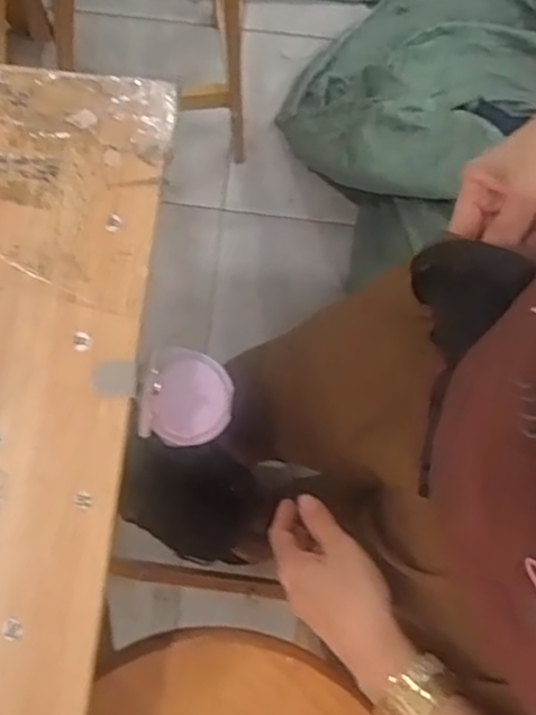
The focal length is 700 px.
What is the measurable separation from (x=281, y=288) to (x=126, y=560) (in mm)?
554

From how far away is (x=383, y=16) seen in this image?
138.8cm

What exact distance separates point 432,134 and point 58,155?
73.6 cm

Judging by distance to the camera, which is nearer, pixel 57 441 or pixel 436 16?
pixel 57 441

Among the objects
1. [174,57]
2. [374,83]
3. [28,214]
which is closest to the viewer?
[28,214]

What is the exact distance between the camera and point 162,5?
1.317 meters

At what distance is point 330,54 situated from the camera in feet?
4.550

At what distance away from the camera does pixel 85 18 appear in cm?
128.4

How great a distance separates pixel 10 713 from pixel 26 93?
379 mm

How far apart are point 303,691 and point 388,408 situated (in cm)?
19.8

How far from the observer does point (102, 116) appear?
0.450 metres

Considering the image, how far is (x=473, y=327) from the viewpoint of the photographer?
16.17 inches

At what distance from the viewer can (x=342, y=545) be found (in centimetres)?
48.9

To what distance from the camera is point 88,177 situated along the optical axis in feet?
1.442

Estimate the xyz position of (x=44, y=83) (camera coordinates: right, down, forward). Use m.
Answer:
(-0.153, -0.188, 0.447)

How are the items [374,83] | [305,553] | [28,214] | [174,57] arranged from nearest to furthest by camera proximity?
1. [28,214]
2. [305,553]
3. [374,83]
4. [174,57]

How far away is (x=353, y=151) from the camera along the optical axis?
1089mm

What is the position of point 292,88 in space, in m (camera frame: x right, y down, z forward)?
(0.045, -0.536, 1.369)

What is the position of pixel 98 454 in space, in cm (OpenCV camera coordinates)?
(-10.3, 5.8, 41.2)

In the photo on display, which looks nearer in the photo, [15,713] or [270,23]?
[15,713]

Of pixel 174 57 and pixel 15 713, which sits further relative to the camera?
pixel 174 57

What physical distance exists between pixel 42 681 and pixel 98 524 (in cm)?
8.7

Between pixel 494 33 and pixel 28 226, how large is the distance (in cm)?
125.8
